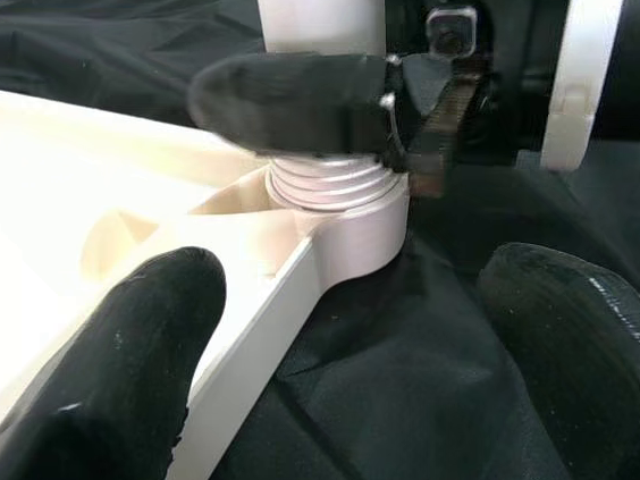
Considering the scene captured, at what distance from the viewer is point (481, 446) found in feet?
0.50

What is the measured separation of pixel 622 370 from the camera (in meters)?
0.06

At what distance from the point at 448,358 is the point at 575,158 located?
0.301ft

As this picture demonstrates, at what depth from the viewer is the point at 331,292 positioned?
0.672 ft

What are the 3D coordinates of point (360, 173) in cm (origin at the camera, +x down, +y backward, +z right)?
(-2.3, -15.9, 1.4)

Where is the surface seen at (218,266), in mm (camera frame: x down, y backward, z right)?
(5, -97, -21)

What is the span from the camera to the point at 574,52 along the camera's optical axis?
0.10 m

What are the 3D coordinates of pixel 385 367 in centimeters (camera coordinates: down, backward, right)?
(4.9, -17.8, 2.5)

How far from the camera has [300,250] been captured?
6.63 inches

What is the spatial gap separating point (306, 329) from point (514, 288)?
0.12m

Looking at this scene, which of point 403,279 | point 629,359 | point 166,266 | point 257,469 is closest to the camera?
point 629,359

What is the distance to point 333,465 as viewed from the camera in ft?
0.51

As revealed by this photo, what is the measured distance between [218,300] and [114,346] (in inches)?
1.30

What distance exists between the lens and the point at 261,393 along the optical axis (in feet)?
0.57

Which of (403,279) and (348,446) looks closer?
(348,446)

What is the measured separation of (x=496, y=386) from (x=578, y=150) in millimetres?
93

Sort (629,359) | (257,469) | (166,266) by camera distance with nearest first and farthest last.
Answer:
(629,359) < (166,266) < (257,469)

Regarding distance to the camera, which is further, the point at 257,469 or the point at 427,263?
the point at 427,263

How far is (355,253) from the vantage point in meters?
0.19

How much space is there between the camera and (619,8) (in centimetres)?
9.4

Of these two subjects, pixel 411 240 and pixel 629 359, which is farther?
pixel 411 240

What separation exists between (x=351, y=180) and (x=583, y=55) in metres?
0.08

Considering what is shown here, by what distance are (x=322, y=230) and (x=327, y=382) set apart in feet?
0.19
